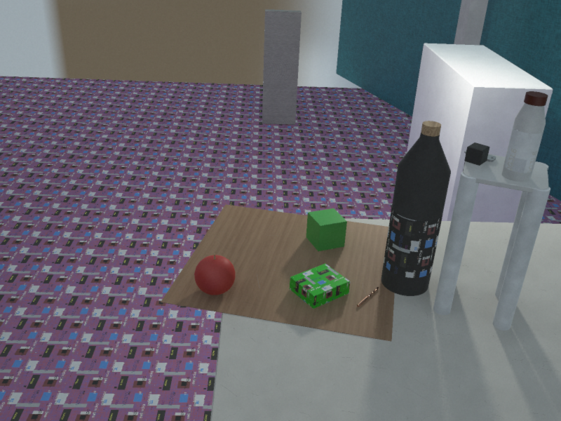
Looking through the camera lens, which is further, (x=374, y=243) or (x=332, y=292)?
(x=374, y=243)

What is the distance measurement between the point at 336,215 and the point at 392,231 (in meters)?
0.187

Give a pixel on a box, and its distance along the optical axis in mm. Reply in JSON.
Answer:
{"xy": [319, 285], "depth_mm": 1001}

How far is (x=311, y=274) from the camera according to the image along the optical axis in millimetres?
1033

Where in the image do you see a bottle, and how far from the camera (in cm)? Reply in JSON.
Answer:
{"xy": [525, 138], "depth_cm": 83.1}

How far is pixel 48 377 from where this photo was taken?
203.9cm

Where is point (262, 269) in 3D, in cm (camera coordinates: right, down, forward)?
(-3.4, 11.3, 108.8)

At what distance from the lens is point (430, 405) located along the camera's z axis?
0.804 m

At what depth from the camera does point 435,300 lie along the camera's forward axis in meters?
0.989

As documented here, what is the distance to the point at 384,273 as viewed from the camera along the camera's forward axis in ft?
3.441

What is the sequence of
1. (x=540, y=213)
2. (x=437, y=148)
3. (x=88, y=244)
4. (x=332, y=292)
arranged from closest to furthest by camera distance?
(x=540, y=213)
(x=437, y=148)
(x=332, y=292)
(x=88, y=244)

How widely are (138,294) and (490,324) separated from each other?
181.7cm

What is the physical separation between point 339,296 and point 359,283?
2.56 inches

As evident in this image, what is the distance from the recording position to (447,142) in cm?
231.9

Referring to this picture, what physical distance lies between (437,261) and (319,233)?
24.4 centimetres

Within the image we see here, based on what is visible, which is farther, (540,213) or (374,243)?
(374,243)

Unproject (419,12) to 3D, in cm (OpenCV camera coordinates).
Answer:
(111.2, -157.8, 455.8)

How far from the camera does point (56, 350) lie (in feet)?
7.092

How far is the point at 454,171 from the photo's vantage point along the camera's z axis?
222.7 centimetres
